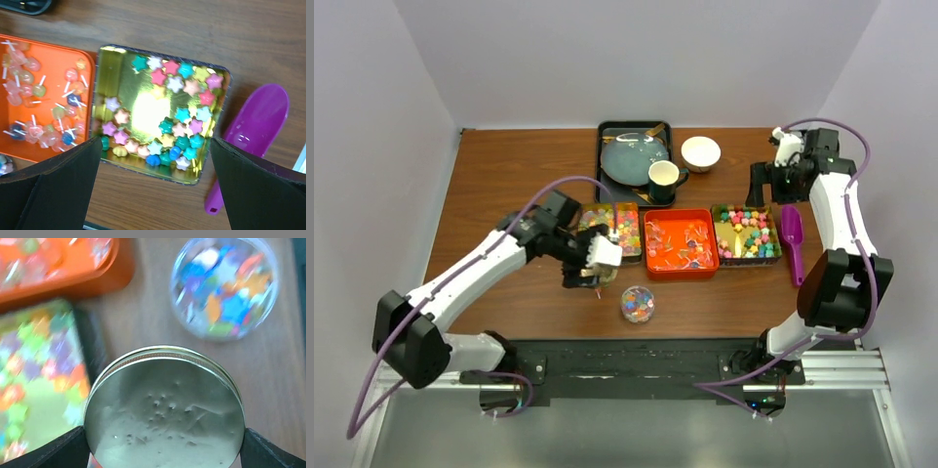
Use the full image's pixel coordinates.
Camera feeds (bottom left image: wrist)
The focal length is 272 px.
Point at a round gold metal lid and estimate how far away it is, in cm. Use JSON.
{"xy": [162, 418], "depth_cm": 12.5}
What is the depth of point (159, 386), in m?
0.119
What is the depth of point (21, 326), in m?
0.270
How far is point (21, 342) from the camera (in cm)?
27.5
